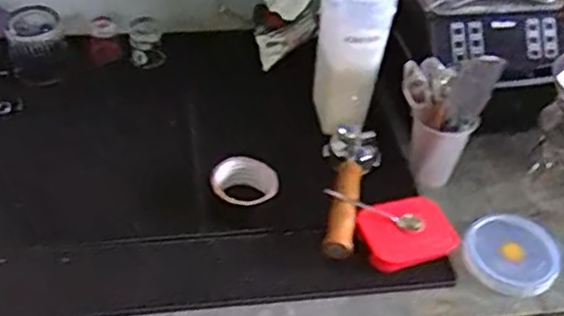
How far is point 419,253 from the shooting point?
2.794 feet

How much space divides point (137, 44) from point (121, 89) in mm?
77

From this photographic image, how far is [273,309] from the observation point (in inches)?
31.56

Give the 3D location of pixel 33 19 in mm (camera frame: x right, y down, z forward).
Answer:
(-373, -208, 1027)

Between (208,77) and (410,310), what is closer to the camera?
(410,310)

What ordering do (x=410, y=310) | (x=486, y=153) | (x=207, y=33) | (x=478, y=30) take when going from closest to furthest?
(x=410, y=310)
(x=478, y=30)
(x=486, y=153)
(x=207, y=33)

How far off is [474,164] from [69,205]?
0.596 meters

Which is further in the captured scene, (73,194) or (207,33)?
(207,33)

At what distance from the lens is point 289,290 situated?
2.682ft

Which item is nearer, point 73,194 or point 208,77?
point 73,194

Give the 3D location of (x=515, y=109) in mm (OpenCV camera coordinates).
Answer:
(344, -71, 998)

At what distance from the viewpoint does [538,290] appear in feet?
2.732

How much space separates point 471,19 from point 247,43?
375mm

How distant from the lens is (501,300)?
827 millimetres

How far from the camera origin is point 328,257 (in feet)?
2.726

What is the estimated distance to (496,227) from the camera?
893mm

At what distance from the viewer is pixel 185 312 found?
2.603 ft

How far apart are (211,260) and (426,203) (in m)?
0.284

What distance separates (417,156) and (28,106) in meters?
0.574

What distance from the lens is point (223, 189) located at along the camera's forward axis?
34.34 inches

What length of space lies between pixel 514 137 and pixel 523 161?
0.041 meters

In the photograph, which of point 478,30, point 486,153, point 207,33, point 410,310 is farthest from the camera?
point 207,33

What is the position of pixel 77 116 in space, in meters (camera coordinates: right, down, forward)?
(-0.305, -0.062, 1.017)
